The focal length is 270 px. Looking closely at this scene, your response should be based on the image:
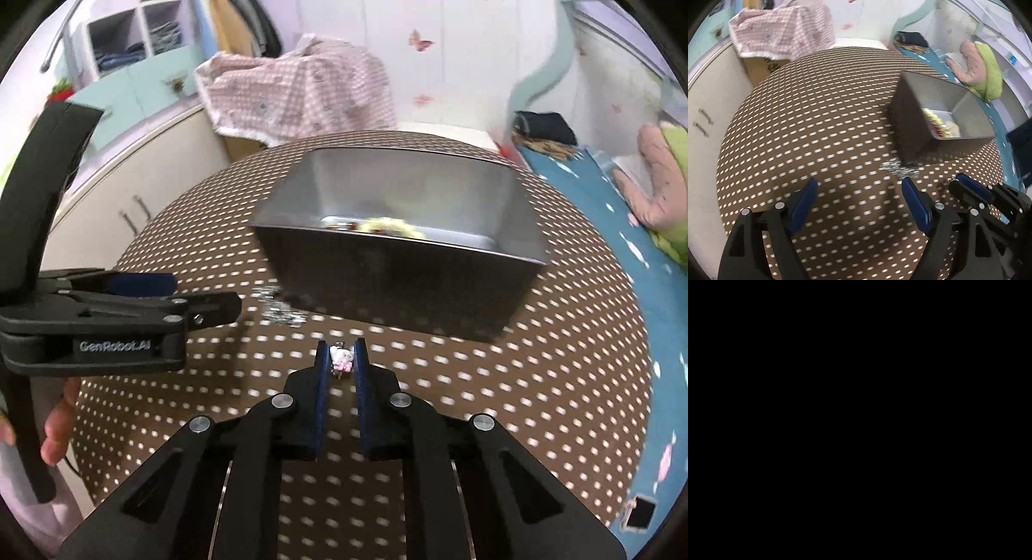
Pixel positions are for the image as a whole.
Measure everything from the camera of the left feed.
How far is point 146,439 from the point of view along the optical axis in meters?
0.121

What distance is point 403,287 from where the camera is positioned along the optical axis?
12.5 cm

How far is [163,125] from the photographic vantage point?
0.635 meters

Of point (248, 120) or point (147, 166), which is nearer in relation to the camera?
point (147, 166)

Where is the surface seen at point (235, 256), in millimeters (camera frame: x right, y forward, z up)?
(-91, 218, 26)

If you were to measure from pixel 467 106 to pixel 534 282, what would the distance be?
5.025 feet

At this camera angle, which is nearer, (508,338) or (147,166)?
(508,338)

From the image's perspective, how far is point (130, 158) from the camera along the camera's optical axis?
0.550 meters

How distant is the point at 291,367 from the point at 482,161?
179mm

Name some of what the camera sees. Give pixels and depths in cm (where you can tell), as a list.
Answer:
- teal cover (637, 242)
- metal tin (400, 276): 12.0 cm

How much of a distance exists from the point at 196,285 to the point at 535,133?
140.8 cm

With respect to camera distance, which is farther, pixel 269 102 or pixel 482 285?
pixel 269 102

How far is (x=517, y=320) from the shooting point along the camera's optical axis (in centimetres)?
14.4

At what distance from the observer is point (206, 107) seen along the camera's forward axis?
73.5 cm

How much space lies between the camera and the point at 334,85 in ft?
2.350

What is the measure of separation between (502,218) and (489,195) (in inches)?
0.75

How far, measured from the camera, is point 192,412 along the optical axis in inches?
5.29

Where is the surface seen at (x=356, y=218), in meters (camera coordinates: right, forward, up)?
(0.015, 0.220, 0.058)
